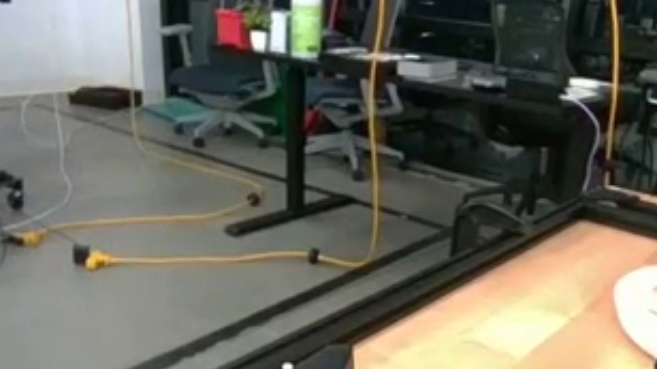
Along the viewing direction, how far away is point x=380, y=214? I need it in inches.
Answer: approx. 136.0 in
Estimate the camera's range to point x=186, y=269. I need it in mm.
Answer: approx. 2739 mm
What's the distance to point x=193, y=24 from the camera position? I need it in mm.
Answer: approx. 5001 mm
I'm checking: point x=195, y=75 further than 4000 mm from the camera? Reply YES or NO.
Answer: YES
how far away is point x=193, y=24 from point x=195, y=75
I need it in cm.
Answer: approx. 33.6 cm
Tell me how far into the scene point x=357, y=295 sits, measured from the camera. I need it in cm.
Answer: approx. 252.4 cm
